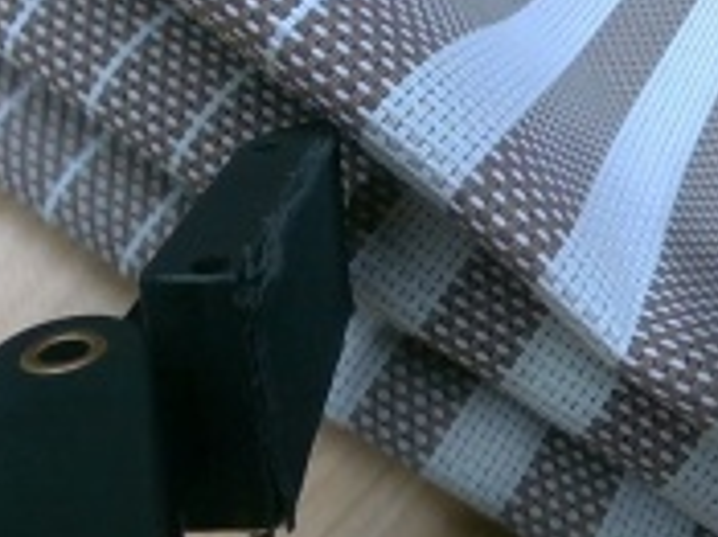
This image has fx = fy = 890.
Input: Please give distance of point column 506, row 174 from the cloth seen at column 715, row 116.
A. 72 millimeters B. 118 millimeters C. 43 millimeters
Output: A
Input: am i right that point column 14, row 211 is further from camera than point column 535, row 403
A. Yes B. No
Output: A
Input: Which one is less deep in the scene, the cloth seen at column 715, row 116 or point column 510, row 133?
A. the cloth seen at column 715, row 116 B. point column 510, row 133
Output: B
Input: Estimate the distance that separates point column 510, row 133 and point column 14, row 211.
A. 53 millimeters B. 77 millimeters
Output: B
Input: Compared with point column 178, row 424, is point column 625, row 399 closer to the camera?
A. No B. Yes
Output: A
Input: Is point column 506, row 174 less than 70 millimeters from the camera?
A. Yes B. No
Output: B
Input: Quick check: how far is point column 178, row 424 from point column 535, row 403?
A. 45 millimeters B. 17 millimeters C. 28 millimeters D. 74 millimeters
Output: A
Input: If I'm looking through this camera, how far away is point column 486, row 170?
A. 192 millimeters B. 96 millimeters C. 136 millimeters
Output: B
